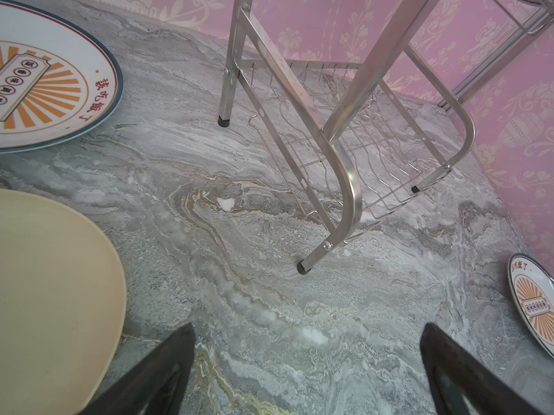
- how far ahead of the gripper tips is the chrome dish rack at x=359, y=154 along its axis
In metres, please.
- 0.389m
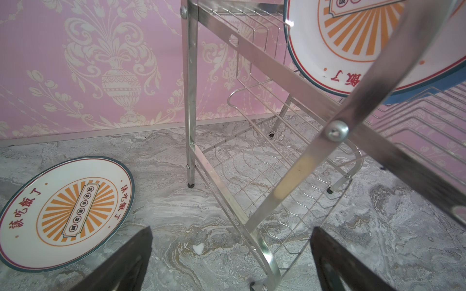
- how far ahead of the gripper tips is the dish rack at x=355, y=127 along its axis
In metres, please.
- 0.011m
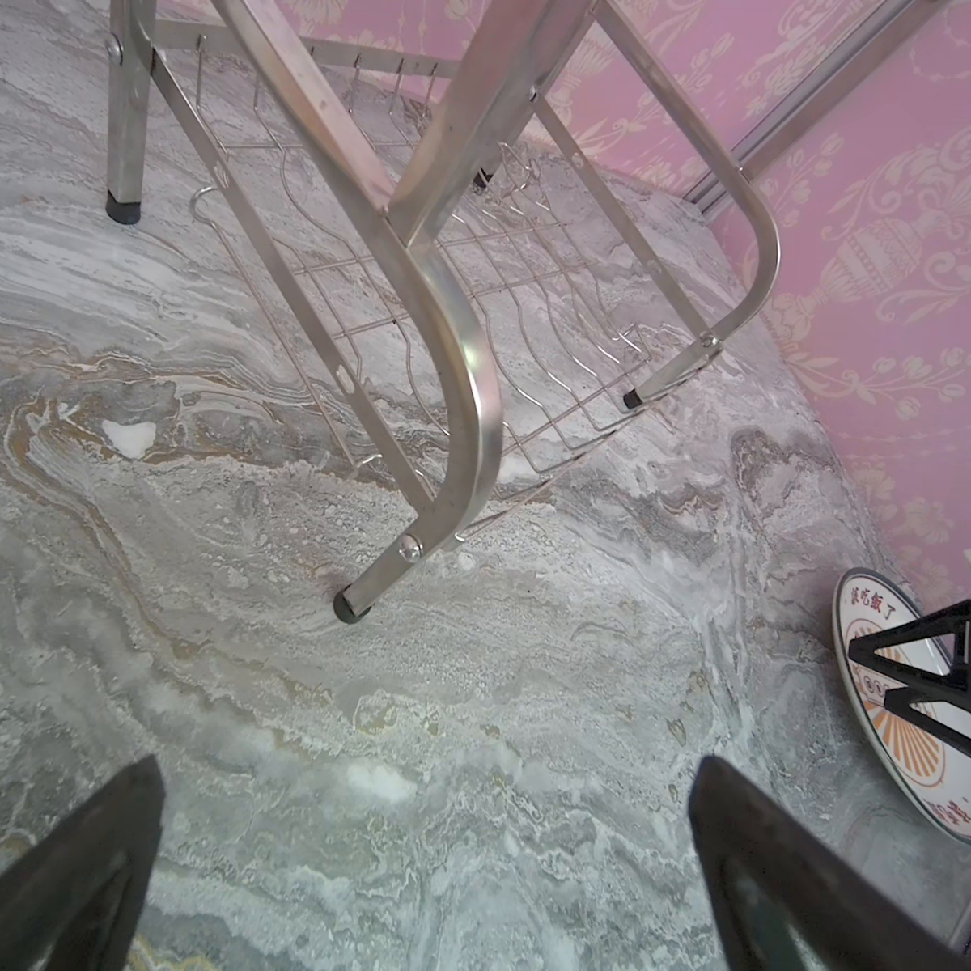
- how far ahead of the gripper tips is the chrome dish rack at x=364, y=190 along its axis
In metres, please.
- 0.107m
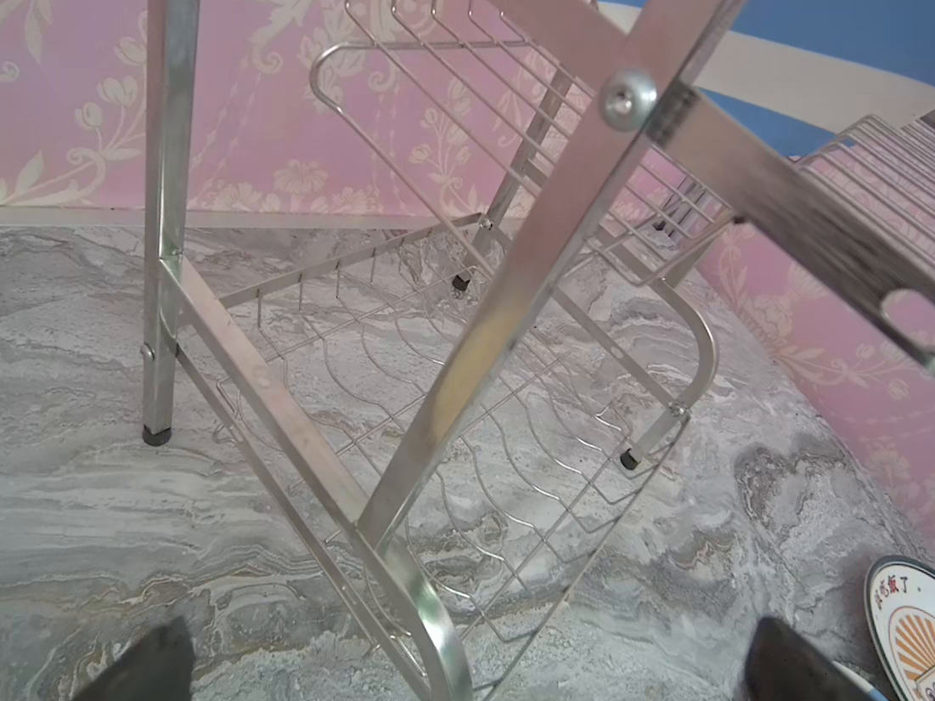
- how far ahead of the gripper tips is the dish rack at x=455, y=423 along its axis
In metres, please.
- 0.074m
